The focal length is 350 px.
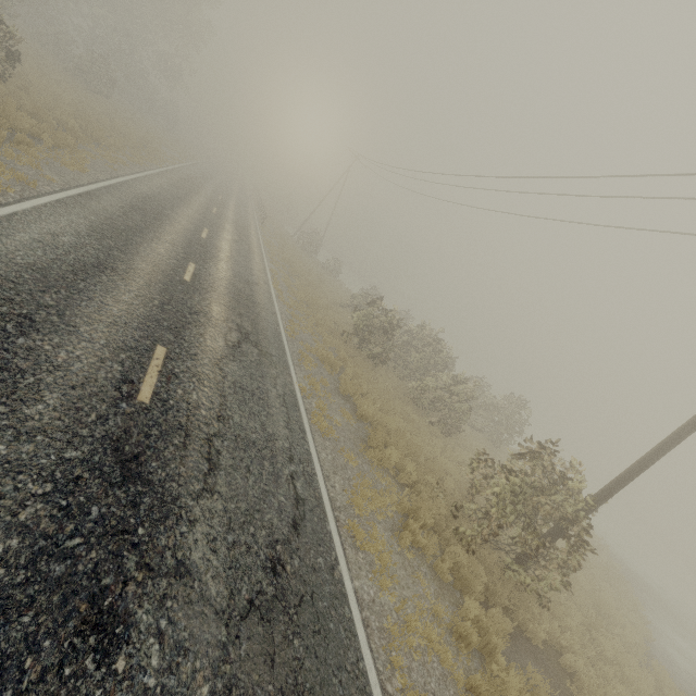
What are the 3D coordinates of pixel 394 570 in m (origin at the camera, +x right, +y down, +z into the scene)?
(0.88, 4.25, 6.65)

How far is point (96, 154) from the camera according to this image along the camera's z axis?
1538cm

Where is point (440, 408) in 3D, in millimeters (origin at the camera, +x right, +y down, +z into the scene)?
(4308, 2797, 16125)

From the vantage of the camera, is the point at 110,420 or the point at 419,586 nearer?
the point at 110,420

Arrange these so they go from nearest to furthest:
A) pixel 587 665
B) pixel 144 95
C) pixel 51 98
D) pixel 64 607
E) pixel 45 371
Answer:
pixel 64 607 → pixel 45 371 → pixel 587 665 → pixel 51 98 → pixel 144 95

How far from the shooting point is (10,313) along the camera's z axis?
16.7 feet

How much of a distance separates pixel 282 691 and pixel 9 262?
7558mm

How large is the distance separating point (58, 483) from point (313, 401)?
6756 millimetres

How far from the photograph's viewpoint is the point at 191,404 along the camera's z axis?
6.12 m

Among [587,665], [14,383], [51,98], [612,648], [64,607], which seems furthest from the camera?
[51,98]

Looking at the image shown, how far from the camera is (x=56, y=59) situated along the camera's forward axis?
97.7ft

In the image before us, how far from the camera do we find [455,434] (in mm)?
17125

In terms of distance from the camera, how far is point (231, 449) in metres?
5.88

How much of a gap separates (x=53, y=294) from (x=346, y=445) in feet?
23.1

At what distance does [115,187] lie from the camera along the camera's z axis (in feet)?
42.8

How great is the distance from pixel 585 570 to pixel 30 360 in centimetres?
1860

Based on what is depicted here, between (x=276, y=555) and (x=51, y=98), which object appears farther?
(x=51, y=98)

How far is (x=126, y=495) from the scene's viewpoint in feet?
13.4

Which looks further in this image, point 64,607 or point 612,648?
point 612,648

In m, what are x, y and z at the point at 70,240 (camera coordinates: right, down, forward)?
(-6.24, -2.41, 7.82)

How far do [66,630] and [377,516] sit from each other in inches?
229
